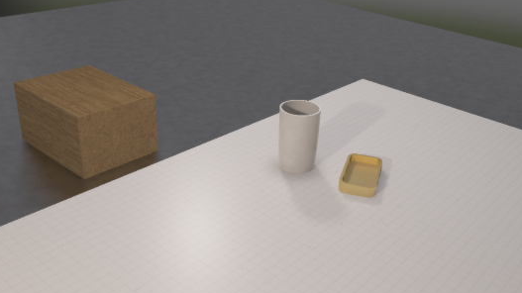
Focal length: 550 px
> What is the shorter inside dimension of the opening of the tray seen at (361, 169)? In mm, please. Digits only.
47
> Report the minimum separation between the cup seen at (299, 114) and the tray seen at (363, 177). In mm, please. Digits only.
48
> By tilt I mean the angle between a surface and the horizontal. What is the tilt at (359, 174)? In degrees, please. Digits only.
0
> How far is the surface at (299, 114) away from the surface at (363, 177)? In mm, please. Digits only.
142
